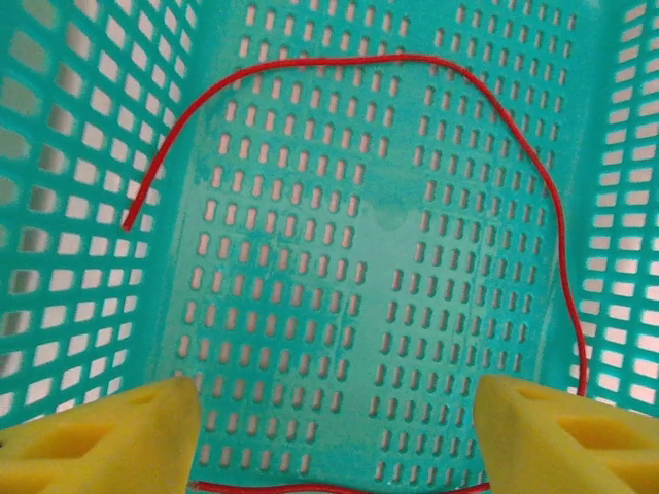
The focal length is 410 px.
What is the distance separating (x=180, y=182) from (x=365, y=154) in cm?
8.3

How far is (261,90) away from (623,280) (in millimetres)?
185

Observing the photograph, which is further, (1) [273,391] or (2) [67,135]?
(1) [273,391]

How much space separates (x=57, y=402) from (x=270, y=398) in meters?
0.084

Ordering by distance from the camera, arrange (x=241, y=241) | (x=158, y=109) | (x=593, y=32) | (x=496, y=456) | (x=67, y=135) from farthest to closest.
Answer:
(x=593, y=32) → (x=241, y=241) → (x=158, y=109) → (x=67, y=135) → (x=496, y=456)

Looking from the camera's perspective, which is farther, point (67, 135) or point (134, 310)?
point (134, 310)

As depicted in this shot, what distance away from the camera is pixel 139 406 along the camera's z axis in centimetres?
7.7

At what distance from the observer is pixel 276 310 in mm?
182

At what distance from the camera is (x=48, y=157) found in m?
0.102

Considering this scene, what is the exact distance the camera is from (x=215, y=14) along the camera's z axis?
173 millimetres

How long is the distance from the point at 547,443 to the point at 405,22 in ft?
0.631

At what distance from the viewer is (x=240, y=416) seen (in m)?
0.179

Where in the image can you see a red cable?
[412, 58]

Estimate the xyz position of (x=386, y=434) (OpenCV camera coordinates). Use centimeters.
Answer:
(2.7, 8.9, 19.1)

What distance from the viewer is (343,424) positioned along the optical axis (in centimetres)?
18.7

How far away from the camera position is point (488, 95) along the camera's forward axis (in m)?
0.200

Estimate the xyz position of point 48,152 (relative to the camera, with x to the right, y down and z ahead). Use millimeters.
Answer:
(-71, -24, 101)

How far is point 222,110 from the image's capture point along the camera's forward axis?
0.178m
